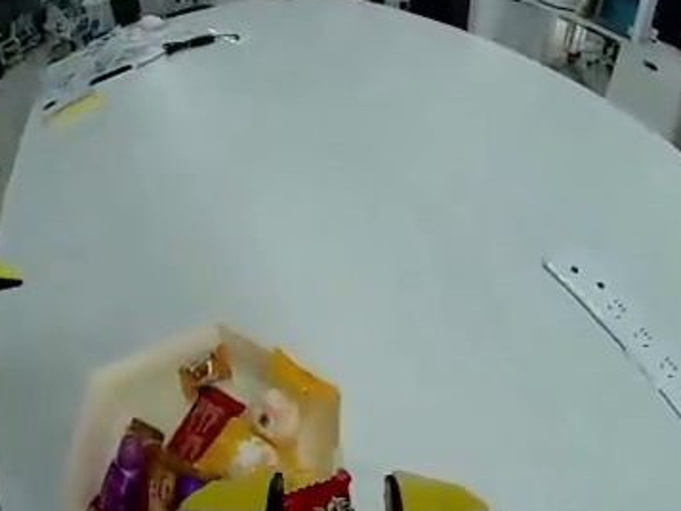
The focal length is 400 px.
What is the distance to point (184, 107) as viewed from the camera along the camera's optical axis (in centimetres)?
64.4

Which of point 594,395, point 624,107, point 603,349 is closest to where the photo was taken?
point 594,395

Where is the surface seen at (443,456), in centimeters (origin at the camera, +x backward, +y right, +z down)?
(-25.4, 7.4, 14.2)

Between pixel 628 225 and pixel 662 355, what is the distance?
20.0 centimetres

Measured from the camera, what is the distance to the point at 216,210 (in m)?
0.44

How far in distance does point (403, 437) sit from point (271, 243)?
0.23 meters

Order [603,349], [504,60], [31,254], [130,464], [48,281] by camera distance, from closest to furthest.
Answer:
[130,464] → [603,349] → [48,281] → [31,254] → [504,60]

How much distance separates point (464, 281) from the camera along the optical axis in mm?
366

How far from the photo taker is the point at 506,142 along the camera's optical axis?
21.67 inches

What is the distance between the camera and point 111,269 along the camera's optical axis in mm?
382

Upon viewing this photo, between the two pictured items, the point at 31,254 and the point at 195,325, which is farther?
the point at 31,254

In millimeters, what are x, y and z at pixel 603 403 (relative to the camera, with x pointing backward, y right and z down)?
(-273, 226, 120)

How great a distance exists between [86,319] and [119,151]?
0.33m

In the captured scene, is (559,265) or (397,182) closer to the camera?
(559,265)

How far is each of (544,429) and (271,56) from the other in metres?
0.86

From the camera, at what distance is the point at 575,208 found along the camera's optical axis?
1.470 feet

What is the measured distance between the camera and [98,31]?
3790 millimetres

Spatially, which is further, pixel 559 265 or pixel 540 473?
pixel 559 265

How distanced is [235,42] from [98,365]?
0.90m

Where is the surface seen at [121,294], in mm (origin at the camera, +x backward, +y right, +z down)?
(-357, -218, 34)

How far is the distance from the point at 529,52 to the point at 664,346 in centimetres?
303.7

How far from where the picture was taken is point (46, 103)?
78.7cm

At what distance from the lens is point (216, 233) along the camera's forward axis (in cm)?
41.3
